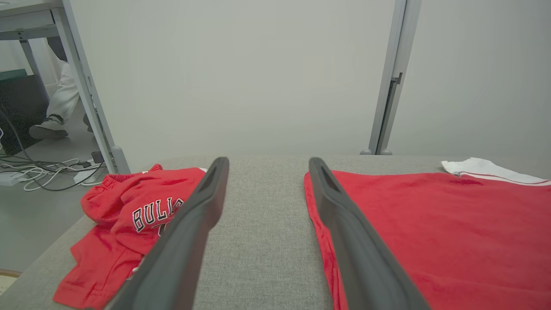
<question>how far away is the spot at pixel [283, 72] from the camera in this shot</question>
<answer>The camera is 65.6 centimetres from the spot at pixel [283, 72].</answer>
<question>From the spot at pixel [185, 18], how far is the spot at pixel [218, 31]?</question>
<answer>Best guess: 10.1 centimetres.</answer>
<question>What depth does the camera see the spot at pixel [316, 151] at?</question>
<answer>Maybe 76.5 centimetres.</answer>
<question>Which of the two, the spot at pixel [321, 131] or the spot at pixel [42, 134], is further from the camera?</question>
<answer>The spot at pixel [42, 134] is deeper.</answer>
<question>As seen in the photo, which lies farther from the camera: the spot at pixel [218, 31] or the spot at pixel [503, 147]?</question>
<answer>The spot at pixel [503, 147], by depth.</answer>
